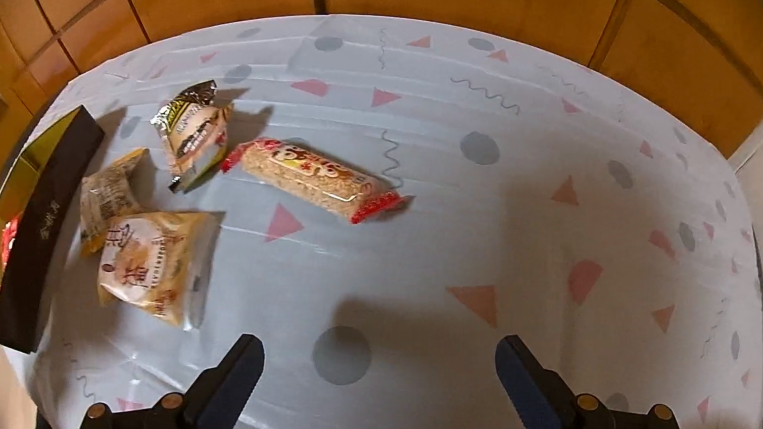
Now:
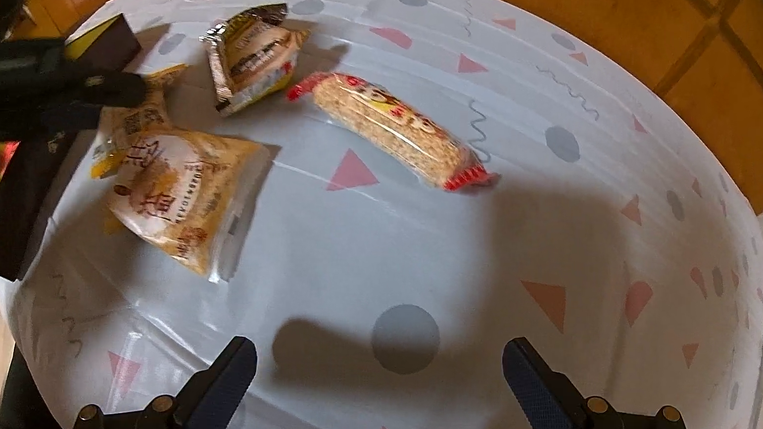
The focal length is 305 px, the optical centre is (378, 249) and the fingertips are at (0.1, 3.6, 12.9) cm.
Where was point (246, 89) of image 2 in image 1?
[190, 167]
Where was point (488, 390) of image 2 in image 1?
[428, 391]
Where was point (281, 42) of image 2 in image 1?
[211, 120]
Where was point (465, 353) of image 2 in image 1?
[398, 360]
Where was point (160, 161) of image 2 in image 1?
[133, 240]
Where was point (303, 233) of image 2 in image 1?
[249, 281]
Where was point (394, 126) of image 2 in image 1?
[304, 178]
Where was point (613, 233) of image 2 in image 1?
[544, 222]
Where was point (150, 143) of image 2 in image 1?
[123, 227]
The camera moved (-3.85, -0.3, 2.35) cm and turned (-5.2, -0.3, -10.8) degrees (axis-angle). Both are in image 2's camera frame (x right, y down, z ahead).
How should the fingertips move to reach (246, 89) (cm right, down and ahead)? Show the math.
Same point in image 1: (190, 167)
Lens distortion: too large to triangulate
Estimated depth ~ 14.6 cm
Right of the camera ~ -7.6 cm
Down from the camera ~ -9.2 cm
From the fingertips = (right, down, depth) - fingertips = (-7.6, -9.2, 14.6) - (0.1, 3.6, 12.9) = (-7.7, -12.8, 1.7) cm
Between the fingers? no
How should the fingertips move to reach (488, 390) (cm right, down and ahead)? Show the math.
Same point in image 1: (428, 391)
Lens distortion: too large to triangulate
Estimated depth ~ 12.3 cm
Right of the camera ~ 5.1 cm
Down from the camera ~ 6.5 cm
From the fingertips = (right, down, depth) - fingertips = (5.1, 6.5, 12.3) - (0.1, 3.6, 12.9) = (5.0, 2.9, -0.6) cm
Between the fingers? no
